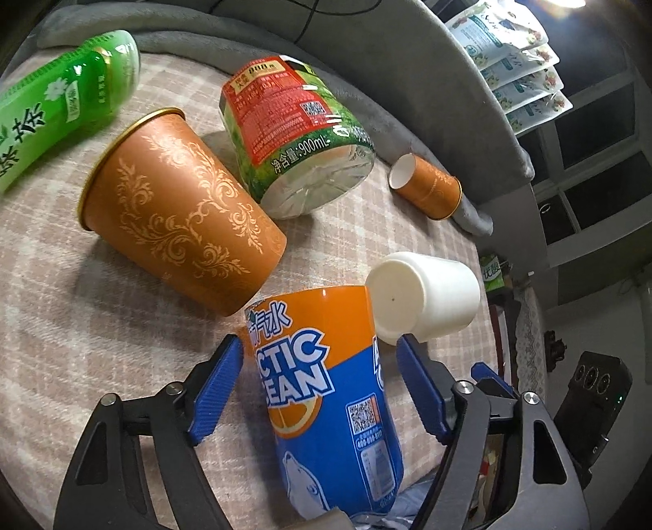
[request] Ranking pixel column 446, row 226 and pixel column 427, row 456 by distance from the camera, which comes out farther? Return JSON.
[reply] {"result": "pixel column 446, row 226"}
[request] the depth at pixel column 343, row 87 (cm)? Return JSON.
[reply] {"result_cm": 23.0}
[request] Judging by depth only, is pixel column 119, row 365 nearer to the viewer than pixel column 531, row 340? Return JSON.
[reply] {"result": true}
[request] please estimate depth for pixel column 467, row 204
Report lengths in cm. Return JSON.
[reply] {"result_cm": 38.8}
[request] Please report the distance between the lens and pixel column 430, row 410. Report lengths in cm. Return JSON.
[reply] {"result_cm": 7.4}
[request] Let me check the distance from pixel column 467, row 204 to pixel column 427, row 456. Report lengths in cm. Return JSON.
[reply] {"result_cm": 40.2}
